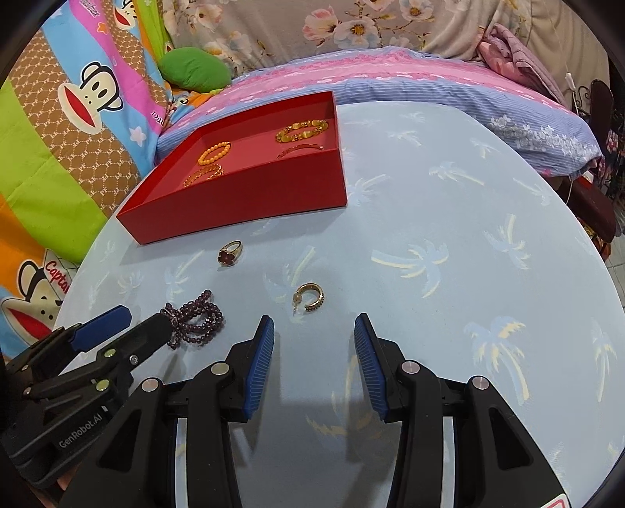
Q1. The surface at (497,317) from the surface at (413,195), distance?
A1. 117 millimeters

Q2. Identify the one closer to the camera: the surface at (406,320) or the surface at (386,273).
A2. the surface at (406,320)

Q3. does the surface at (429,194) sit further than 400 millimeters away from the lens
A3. no

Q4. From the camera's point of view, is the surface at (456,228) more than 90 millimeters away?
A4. yes

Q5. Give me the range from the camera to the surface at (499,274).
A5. 121 millimeters

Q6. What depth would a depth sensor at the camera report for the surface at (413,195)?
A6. 182 millimeters

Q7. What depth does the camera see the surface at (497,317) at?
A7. 107 millimeters

